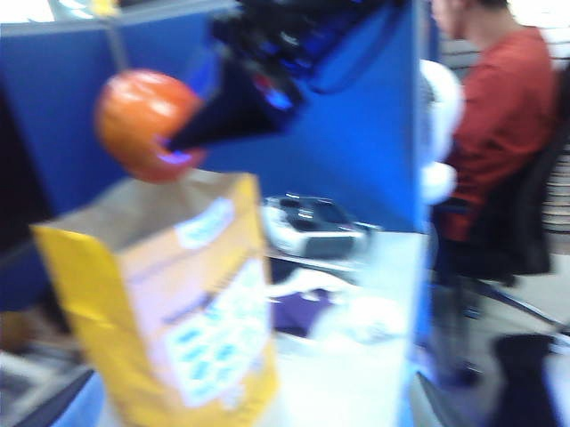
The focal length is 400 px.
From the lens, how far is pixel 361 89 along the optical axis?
0.715 metres

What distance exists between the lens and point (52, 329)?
0.619m

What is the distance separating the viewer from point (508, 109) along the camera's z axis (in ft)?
3.429

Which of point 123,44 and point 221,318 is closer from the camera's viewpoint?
point 221,318

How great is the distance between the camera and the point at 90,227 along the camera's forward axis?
0.338 meters

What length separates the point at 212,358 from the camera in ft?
1.138

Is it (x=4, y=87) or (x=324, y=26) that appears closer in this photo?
(x=324, y=26)

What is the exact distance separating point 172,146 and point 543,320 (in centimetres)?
166.7

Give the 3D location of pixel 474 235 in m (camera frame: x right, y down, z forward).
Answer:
(0.569, 0.065, 1.272)

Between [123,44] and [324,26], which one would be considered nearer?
[324,26]

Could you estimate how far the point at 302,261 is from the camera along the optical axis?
66.3cm

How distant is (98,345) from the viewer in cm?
33.5

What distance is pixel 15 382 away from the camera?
50.2 centimetres

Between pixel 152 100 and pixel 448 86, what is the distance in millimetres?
824

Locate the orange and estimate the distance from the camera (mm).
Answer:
(143, 120), 269 mm

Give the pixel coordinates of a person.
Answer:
(499, 116)

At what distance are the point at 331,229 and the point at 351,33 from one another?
0.422 m

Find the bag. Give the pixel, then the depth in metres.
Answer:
(179, 294), 0.305 metres

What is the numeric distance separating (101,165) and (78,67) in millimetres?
186

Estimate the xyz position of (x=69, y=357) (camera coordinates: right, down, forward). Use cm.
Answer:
(-31.4, 20.2, 57.3)
